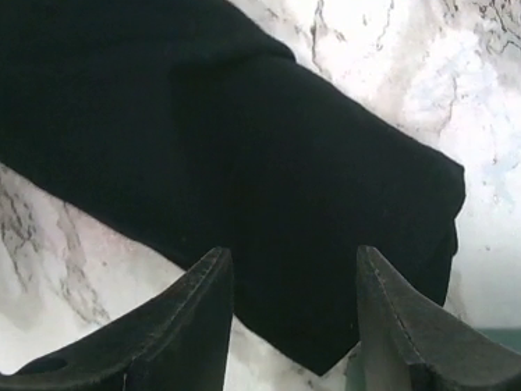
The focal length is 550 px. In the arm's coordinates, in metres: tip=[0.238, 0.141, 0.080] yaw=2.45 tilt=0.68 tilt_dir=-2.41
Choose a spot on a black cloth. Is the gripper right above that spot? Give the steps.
Black cloth: at (66, 52)
Where the gripper would land: (283, 214)
Error right in the picture ≈ -0.067 m
Error up in the picture ≈ 0.057 m
Picture right, in the arm's axes = (cos(yaw), sin(yaw)) = (cos(2.45), sin(2.45)) = (-0.770, 0.638)
Picture up, in the arm's axes = (-sin(yaw), cos(yaw)) = (-0.638, -0.770)
Move = error right × picture right + error up × picture up = -0.067 × (-0.770, 0.638) + 0.057 × (-0.638, -0.770) = (0.015, -0.087) m
Goal = tip + move = (0.238, 0.141) + (0.015, -0.087) = (0.253, 0.054) m
Length of the move = √(0.015² + (-0.087)²) = 0.088 m
Lined up (within 0.02 m)? 0.088 ≥ 0.02, so no
